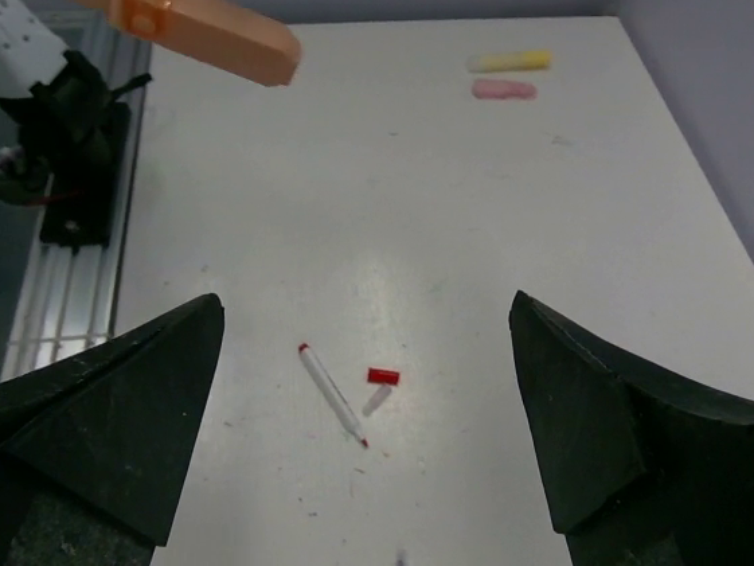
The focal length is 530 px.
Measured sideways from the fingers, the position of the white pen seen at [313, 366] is 61 millimetres to the left.
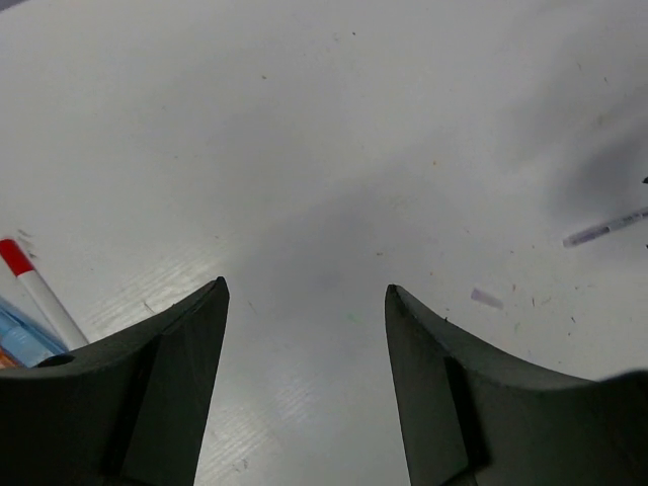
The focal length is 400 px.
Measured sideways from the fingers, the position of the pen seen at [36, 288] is 222 millimetres to the left.
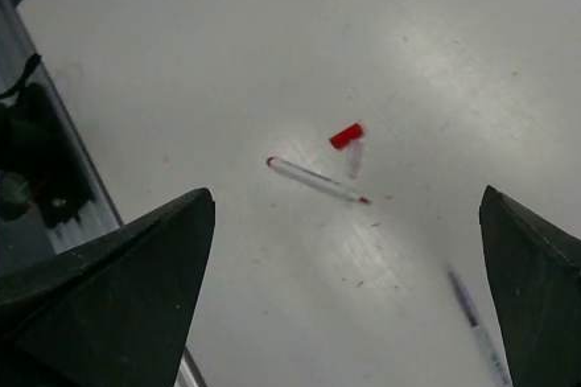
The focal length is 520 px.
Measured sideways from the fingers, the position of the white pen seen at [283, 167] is 73 millimetres to the left.
